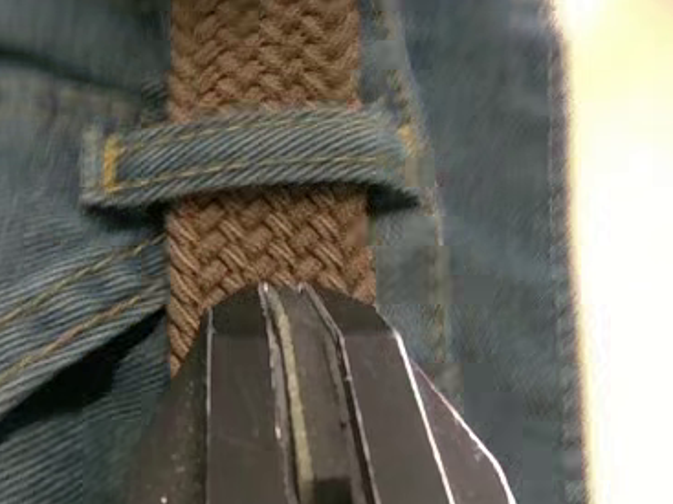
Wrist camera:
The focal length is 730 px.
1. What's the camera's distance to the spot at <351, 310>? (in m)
about 0.083 meters
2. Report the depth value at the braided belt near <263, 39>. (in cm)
about 10.5 centimeters
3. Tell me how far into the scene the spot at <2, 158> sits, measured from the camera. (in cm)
about 10.5 centimeters
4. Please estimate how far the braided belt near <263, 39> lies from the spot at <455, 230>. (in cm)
about 4.4 centimeters
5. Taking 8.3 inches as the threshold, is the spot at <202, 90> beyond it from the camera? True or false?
false
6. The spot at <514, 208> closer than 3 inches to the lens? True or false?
false
